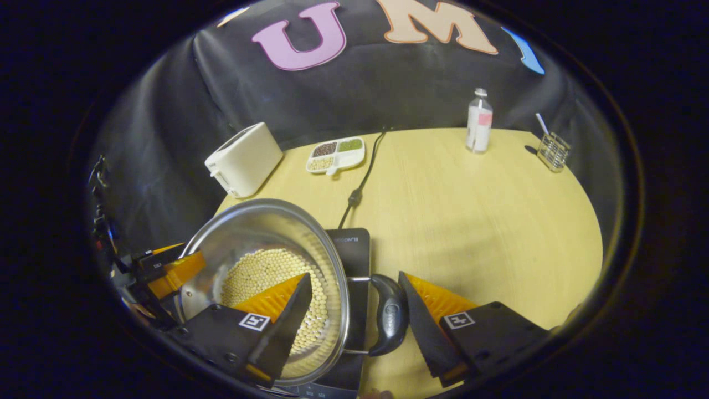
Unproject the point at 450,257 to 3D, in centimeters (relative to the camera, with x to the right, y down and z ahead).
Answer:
(13.8, 8.7, 22.2)

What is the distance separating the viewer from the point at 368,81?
38.2cm

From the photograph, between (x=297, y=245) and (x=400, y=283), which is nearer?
(x=400, y=283)

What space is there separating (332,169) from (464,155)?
12.88 inches

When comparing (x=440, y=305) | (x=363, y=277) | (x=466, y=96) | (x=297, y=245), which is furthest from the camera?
(x=466, y=96)

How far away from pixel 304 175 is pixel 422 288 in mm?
405

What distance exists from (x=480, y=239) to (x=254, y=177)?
1.727ft

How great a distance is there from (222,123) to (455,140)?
0.841 meters

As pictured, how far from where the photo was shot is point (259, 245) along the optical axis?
0.236 m

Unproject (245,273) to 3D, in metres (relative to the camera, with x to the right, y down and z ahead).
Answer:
(-0.170, 0.119, 0.213)

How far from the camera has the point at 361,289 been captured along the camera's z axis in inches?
7.05

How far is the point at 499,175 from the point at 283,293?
17.56 inches

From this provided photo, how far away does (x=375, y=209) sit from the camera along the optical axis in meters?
0.315

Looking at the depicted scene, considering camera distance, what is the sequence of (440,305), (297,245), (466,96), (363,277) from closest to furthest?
(440,305)
(363,277)
(297,245)
(466,96)

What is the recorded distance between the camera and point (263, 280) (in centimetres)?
20.4

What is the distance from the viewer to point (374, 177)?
1.229 ft

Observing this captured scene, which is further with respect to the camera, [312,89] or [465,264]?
[312,89]

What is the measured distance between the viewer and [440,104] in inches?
15.91

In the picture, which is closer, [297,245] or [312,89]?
[297,245]

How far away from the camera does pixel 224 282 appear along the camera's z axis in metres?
0.199

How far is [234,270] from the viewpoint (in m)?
0.217

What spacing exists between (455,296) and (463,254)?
0.158m

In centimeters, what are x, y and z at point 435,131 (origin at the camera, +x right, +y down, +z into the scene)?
(24.8, -26.1, 46.8)
